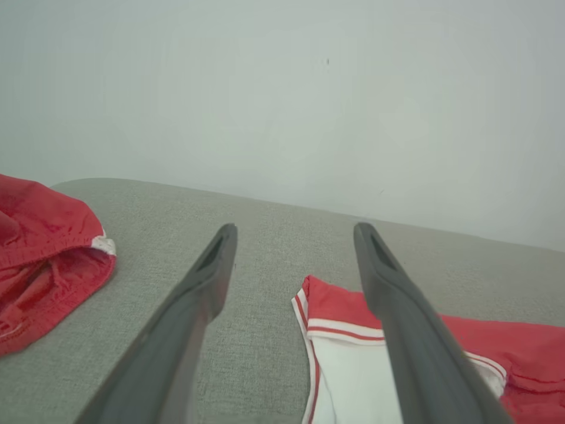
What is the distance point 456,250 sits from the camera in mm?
445

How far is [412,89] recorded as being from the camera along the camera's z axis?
0.574m

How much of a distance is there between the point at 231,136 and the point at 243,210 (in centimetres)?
24.4

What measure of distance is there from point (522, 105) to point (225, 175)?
0.653 metres

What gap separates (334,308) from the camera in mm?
256

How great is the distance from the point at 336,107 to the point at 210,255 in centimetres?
56.6

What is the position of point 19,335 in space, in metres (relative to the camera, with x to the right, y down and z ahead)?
(-0.191, 0.090, 0.201)

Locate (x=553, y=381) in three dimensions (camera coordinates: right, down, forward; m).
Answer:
(0.236, 0.147, 0.225)

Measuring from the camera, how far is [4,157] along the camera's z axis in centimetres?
64.9

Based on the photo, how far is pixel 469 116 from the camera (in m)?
0.592

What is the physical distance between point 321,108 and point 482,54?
1.067 ft

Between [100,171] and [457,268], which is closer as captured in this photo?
[457,268]

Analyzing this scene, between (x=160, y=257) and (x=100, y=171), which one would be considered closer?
(x=160, y=257)

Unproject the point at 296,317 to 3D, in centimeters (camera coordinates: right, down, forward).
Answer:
(1.3, 9.9, 26.4)

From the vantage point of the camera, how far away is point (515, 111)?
0.584 meters

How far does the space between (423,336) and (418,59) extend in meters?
0.626

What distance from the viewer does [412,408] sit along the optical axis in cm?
6.1

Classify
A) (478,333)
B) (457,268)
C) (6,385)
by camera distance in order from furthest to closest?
(457,268), (478,333), (6,385)

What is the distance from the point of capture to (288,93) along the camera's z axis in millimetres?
584

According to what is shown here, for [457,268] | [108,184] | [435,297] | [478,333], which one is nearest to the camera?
[478,333]

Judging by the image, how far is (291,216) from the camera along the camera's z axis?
0.452 metres

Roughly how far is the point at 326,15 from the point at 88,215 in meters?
0.513

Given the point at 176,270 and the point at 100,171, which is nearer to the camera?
the point at 176,270
